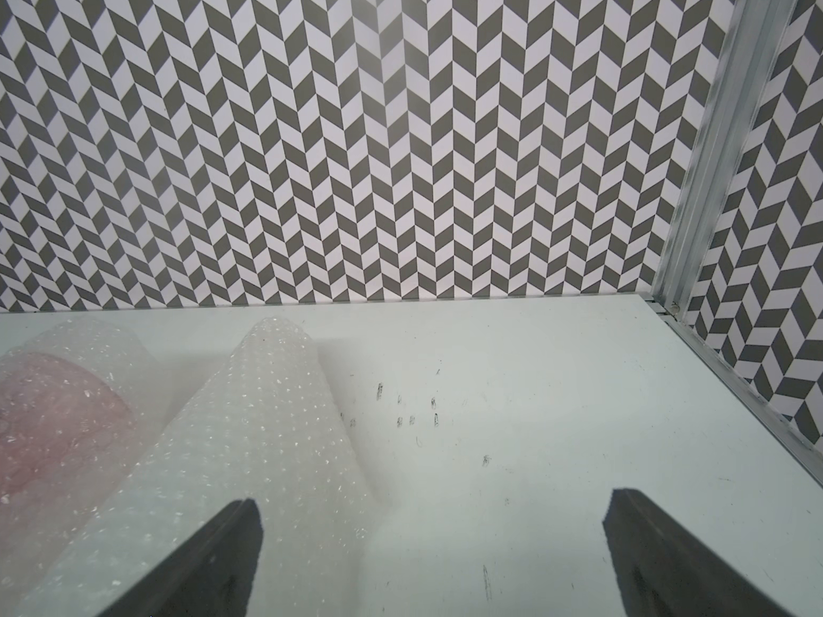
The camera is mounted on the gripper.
Q: From the camera's view, is it untrue that the whitish bubble-wrap roll @ (272, 410) is not to the right of the red-to-dark vase @ (1, 421)?
(a) no (b) yes
A: b
Q: Someone who gets it wrong says the whitish bubble-wrap roll @ (272, 410) is on which side of the gripper in the camera view, right or left?
(a) right (b) left
A: a
Q: Pushing the red-to-dark vase @ (1, 421) from its right side in the image, would it travel toward the edge or the middle of the photo?
(a) the middle (b) the edge
A: b
